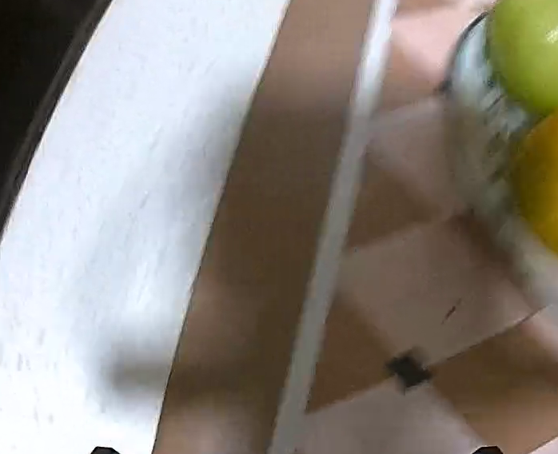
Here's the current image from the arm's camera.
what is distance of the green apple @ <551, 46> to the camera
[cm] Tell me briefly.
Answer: I'd estimate 15.3 cm.
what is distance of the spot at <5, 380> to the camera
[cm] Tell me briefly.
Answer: I'd estimate 17.6 cm.
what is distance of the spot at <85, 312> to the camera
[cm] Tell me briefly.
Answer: I'd estimate 18.5 cm.
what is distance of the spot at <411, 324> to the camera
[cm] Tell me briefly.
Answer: I'd estimate 18.0 cm.
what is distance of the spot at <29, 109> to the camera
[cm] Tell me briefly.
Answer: I'd estimate 21.3 cm.
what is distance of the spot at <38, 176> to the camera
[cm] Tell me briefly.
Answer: I'd estimate 20.5 cm.
